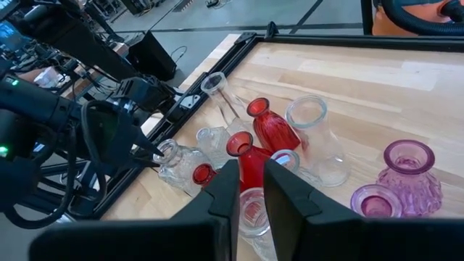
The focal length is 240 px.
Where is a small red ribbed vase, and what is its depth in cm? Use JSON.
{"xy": [204, 175], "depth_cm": 30.7}
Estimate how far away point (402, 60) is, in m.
0.465
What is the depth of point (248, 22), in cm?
295.6
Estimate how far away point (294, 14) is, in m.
2.543
